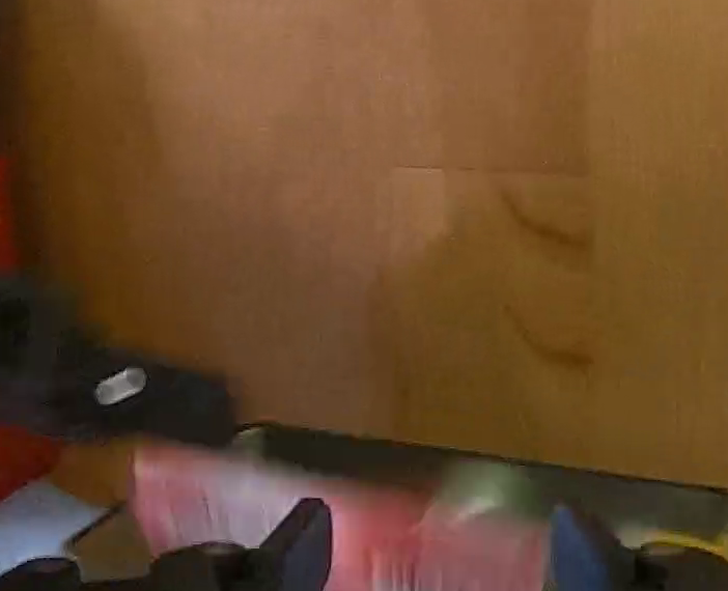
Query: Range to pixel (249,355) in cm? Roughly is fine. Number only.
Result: 38
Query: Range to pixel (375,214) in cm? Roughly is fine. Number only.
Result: 32
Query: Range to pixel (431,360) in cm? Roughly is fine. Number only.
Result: 33
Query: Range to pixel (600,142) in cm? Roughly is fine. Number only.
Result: 26
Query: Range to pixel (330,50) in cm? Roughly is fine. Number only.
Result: 30
